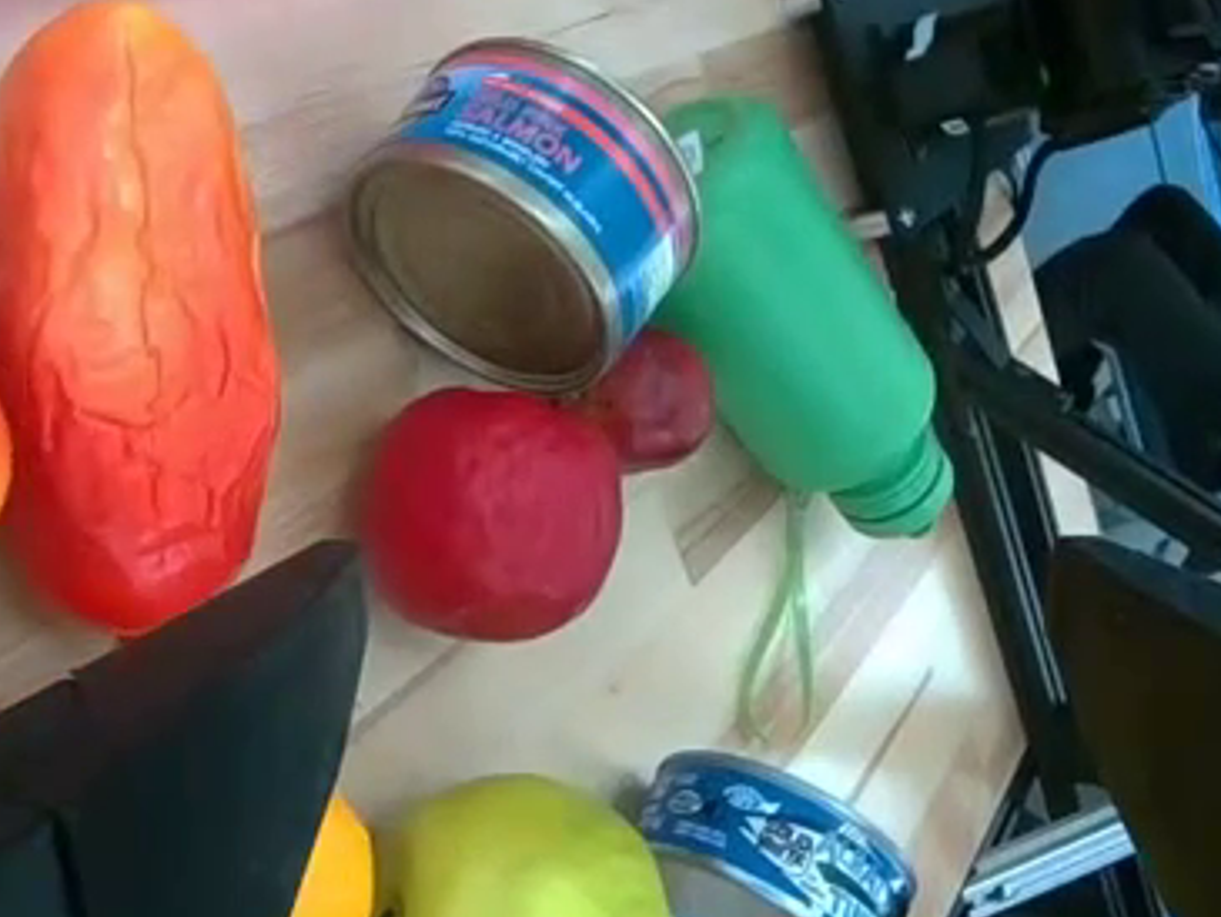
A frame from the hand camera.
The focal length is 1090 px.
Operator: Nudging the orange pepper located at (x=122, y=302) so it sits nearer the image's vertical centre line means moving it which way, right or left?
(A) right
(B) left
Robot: (A) right
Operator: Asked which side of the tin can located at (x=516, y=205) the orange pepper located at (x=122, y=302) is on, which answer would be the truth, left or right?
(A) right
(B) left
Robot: (B) left
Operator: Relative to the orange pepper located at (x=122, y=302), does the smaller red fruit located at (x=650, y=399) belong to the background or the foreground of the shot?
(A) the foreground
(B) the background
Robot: (B) the background
